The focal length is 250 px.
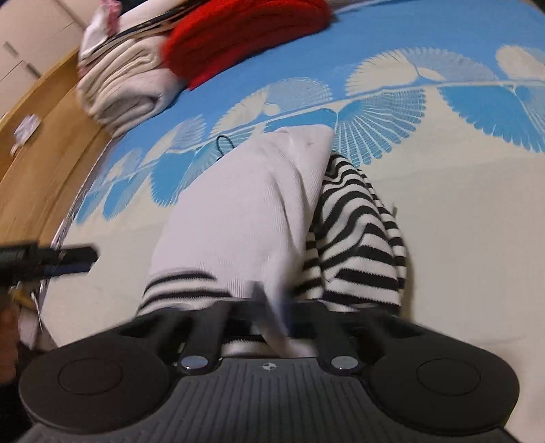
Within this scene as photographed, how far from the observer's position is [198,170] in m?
0.455

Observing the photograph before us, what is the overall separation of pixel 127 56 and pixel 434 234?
1114 mm

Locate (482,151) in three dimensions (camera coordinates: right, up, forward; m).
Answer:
(0.233, 0.086, 0.201)

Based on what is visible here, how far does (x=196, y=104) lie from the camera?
0.678m

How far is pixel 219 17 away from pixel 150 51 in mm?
344

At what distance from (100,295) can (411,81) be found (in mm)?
694

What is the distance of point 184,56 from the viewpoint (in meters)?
0.674

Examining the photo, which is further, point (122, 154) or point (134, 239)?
point (122, 154)

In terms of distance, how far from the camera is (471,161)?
0.670ft

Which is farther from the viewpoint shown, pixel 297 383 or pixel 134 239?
pixel 134 239

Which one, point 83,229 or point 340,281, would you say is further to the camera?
point 83,229

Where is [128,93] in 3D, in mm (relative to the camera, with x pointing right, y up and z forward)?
(-569, 536, 794)

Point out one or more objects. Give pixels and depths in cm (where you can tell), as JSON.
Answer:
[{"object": "small garment", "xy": [238, 211]}, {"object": "red knit", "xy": [245, 34], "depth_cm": 60.8}, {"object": "bedspread", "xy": [460, 204], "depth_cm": 19.4}]

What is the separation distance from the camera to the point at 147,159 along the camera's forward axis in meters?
0.640

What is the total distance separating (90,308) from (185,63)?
794mm

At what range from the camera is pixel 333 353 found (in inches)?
2.37

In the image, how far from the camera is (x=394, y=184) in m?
0.243

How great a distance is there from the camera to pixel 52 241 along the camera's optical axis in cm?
82.6
